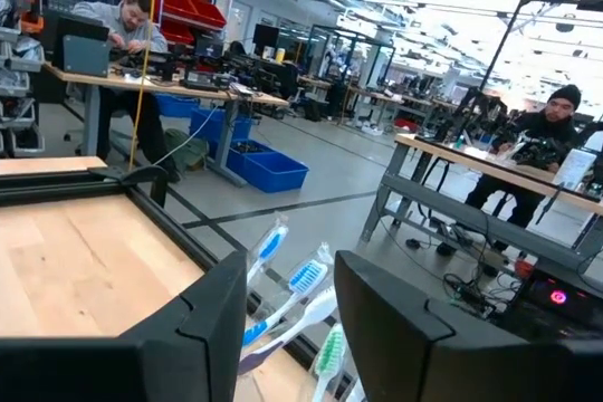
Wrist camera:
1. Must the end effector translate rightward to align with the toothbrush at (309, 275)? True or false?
true
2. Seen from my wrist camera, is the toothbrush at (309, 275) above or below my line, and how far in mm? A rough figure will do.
In the wrist view, the vertical jog that puts the tool tip in line with the toothbrush at (309, 275) is 90 mm down.
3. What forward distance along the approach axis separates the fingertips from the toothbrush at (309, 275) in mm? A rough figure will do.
Moving straight along its axis, the tool tip reaches the level of the toothbrush at (309, 275) after 137 mm.
